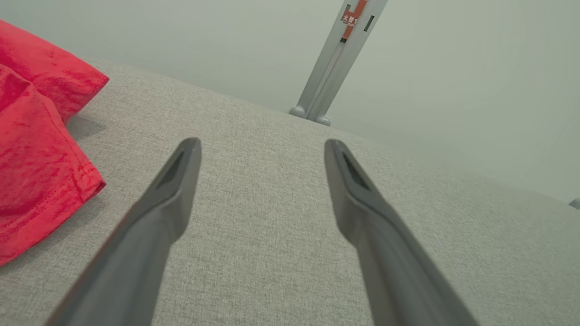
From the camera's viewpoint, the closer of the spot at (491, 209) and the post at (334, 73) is the spot at (491, 209).
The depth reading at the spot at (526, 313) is 31 cm.
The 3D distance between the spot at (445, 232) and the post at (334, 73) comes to 46 cm.
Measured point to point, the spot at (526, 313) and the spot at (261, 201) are 26 cm apart.
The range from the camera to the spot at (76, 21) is 59 cm.
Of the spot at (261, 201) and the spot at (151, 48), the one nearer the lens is the spot at (261, 201).
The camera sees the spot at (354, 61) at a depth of 70 cm.
